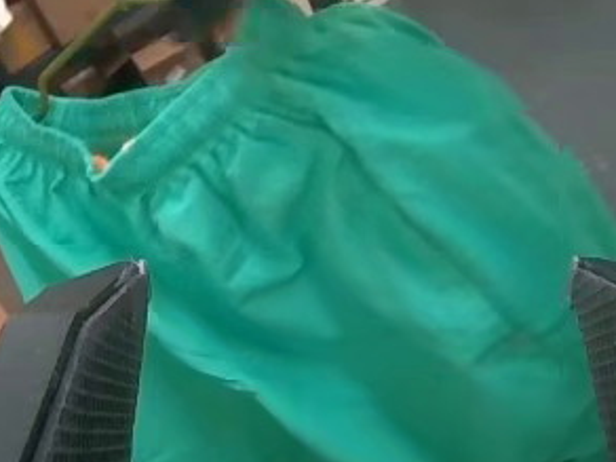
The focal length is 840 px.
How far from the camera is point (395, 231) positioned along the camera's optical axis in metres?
0.378

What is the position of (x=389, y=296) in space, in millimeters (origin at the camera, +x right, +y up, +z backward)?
(37, -29, -378)

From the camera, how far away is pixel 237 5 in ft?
1.206

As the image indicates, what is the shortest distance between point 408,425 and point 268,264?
4.05 inches

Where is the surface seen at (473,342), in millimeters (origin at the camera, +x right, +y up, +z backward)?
(75, -50, -375)

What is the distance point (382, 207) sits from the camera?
377mm

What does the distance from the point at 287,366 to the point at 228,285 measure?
0.050m

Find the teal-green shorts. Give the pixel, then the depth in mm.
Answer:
[336, 275], 383 mm

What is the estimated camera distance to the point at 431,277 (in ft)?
1.241

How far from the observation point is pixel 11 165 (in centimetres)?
42.4

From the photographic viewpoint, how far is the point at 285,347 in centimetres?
39.9

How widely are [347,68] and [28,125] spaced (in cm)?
16.7

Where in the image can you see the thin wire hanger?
(98, 24)

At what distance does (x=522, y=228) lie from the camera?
1.223 feet

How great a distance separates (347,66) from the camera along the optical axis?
14.75 inches

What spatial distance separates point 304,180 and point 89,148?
12.7 cm
